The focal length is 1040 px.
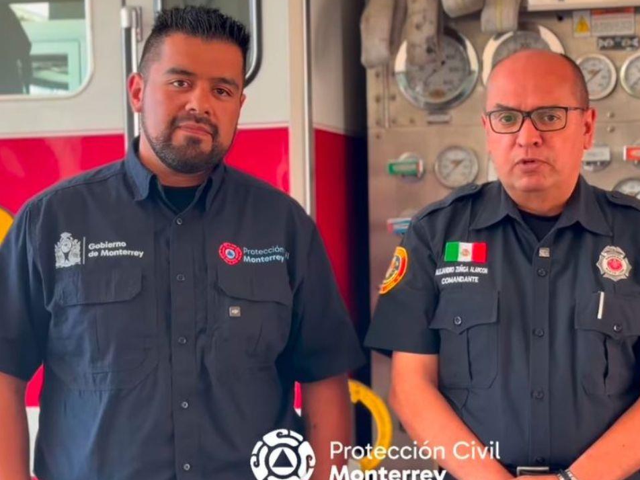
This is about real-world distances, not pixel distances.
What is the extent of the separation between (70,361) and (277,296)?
1.42 feet

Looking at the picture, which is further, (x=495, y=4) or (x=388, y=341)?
(x=495, y=4)

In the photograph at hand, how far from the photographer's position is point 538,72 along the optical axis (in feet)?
7.01

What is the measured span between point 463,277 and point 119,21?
1.34 m

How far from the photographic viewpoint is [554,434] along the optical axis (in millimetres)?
2083

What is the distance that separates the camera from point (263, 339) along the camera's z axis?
2.12 m

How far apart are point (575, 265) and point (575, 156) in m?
0.23

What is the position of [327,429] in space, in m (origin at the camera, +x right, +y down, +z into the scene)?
(0.02, 0.41, 2.25)

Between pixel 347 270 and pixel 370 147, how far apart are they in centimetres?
39

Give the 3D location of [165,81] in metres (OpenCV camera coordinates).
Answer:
(-0.31, -0.32, 2.11)

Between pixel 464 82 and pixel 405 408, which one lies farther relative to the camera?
pixel 464 82

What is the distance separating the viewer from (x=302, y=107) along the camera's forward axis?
2.83 meters

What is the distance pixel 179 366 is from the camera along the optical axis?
2.06 m

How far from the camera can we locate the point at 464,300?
2.17m

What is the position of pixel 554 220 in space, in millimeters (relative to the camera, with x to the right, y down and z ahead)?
(503, -43, 2228)

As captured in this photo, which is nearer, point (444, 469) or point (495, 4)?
point (444, 469)

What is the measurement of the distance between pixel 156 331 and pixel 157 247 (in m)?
0.18

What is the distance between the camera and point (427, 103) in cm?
319

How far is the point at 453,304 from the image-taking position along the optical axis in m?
2.18

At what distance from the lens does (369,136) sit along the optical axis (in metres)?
3.23

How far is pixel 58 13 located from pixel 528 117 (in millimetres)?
1535
